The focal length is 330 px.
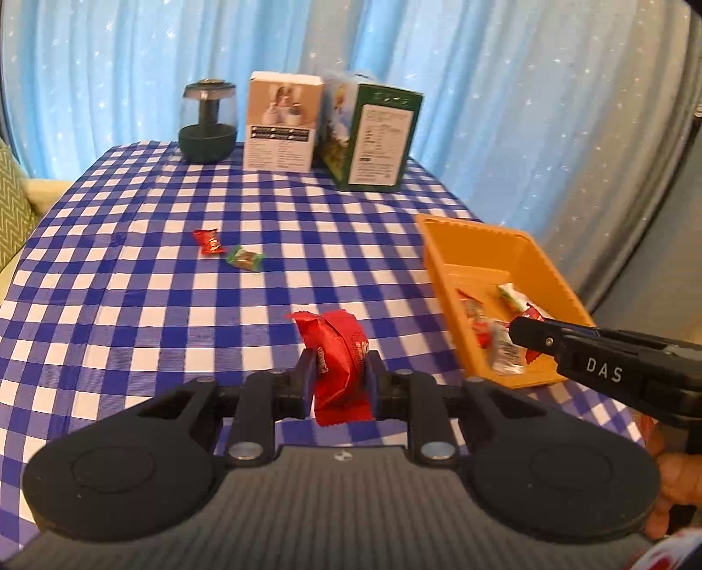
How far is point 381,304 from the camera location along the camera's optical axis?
387 millimetres

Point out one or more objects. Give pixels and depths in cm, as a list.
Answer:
- blue-and-white checked tablecloth (175,307): 32.2 cm
- green candy (244,259): 38.3 cm
- small red candy (208,242): 39.1 cm

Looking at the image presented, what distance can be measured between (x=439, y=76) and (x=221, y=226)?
2.202 feet

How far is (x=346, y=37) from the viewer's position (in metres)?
0.620

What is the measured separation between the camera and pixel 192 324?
12.25 inches

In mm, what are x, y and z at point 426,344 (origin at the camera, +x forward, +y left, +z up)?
(349, -93, -74)

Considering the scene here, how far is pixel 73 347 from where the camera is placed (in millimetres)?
247

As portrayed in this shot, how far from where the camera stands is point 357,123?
0.505m

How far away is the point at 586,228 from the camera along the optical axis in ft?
3.212

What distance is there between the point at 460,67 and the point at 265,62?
54.6cm

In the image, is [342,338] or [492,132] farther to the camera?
[492,132]

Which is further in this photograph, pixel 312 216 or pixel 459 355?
pixel 312 216

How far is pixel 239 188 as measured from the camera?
1.747ft

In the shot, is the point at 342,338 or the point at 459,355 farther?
the point at 459,355

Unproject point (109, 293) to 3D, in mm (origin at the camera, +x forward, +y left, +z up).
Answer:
(310, 269, -18)

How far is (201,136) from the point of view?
571 millimetres

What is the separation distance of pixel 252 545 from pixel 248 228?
441 mm

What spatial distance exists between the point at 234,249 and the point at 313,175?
0.979ft
